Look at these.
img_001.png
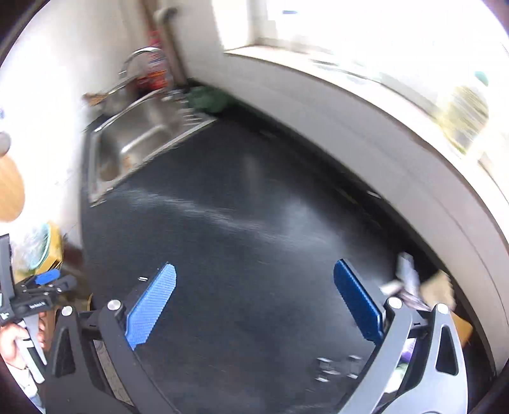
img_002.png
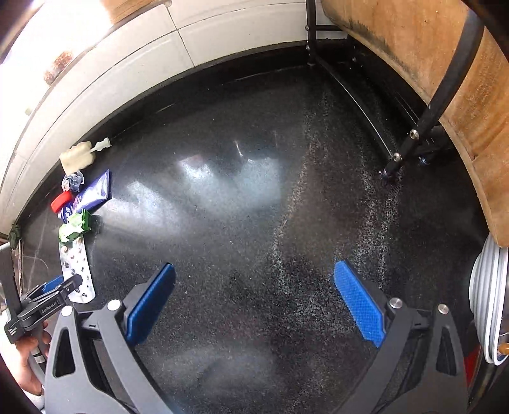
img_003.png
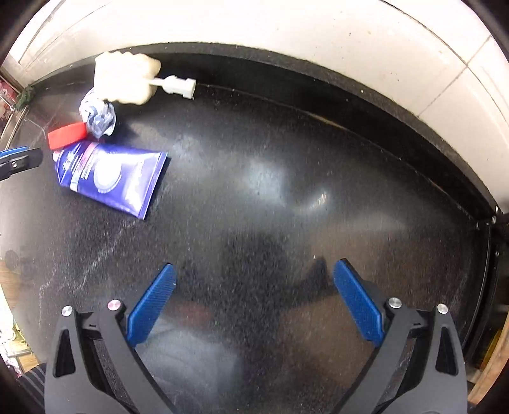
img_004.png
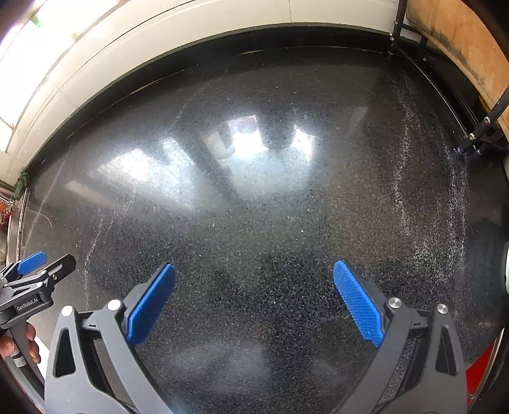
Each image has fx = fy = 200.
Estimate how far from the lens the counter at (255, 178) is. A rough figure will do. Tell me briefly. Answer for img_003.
Looks like 6 inches.
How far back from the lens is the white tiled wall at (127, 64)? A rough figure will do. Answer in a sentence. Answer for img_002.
I'd say 7 inches.
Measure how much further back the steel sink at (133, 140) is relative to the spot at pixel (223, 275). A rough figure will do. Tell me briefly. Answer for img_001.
8 inches behind.
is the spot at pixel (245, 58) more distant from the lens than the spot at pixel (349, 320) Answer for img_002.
yep
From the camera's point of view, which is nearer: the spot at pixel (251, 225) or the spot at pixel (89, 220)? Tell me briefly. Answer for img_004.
The spot at pixel (251, 225), by the look of it.
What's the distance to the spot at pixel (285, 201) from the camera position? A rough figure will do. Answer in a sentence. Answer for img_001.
I'd say 12 inches.
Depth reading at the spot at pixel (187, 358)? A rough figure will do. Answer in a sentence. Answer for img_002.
The camera is 6 inches from the spot at pixel (187, 358).
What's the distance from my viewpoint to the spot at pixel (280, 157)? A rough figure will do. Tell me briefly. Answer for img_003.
Somewhere near 6 inches.
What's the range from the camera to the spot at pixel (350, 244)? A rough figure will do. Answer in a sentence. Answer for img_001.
Its depth is about 10 inches.
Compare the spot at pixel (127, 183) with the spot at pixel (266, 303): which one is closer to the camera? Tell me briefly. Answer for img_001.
The spot at pixel (266, 303), I think.
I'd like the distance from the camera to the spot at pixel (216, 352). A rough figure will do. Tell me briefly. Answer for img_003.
Looks like 5 inches.
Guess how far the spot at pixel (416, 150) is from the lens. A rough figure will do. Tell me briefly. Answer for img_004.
About 6 inches.
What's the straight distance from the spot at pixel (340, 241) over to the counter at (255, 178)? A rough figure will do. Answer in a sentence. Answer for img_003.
The distance is about 3 inches.
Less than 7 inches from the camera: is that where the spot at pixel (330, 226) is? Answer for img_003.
yep
